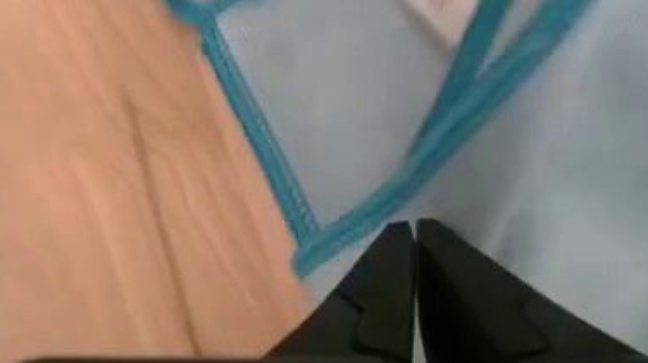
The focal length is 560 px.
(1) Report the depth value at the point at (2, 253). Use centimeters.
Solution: 17
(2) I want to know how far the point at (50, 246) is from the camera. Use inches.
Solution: 7
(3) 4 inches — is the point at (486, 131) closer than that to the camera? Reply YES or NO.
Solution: NO
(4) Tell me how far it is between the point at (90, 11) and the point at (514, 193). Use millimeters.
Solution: 143
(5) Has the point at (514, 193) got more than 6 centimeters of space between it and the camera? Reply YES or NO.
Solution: YES
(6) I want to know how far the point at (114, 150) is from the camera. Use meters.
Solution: 0.17
